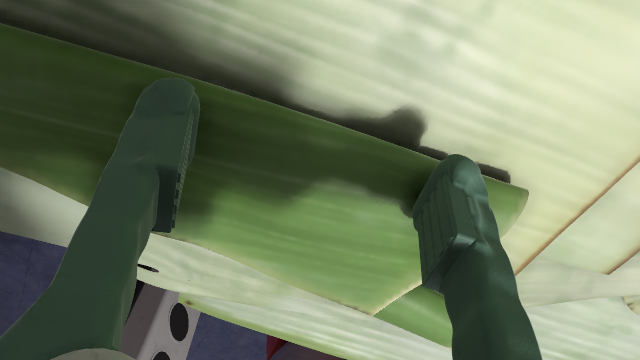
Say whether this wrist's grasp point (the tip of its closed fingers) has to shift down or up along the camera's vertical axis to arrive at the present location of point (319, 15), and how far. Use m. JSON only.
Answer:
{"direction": "up", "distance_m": 0.047}

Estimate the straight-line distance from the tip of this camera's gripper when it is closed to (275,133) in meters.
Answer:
0.016

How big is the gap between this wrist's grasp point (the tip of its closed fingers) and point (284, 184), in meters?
0.017

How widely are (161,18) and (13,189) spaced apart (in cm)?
11.5

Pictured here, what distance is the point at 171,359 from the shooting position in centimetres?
57.5

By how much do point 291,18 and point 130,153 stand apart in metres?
0.071

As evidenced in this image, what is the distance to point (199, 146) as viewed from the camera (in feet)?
0.450

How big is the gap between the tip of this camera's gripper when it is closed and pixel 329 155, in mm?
8

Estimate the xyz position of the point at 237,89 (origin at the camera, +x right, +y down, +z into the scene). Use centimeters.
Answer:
(-3.1, -3.4, 15.6)

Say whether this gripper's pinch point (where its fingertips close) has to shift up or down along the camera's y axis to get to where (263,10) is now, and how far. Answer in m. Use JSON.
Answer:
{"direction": "up", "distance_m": 0.048}

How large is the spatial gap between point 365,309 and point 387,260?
0.036 m

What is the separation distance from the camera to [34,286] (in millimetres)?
1326

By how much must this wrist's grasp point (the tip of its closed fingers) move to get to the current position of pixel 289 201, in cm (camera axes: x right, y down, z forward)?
(-1.0, 1.5, 1.7)

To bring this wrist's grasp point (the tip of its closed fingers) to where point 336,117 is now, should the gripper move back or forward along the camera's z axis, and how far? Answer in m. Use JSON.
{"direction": "forward", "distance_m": 0.024}

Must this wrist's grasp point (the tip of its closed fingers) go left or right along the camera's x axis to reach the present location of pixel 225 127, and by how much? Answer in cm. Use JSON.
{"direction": "left", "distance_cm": 3.0}

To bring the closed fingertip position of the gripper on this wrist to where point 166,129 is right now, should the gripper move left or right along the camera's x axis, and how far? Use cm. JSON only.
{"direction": "left", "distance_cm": 3.8}

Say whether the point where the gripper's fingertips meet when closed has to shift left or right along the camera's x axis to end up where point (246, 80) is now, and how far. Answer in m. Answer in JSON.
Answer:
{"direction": "left", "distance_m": 0.026}

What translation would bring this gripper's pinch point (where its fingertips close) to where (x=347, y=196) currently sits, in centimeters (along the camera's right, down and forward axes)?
(1.1, 1.3, 1.2)

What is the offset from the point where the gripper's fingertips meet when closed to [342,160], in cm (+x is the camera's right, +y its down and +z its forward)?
(0.9, 0.0, 0.8)

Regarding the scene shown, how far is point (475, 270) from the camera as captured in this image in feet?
0.329
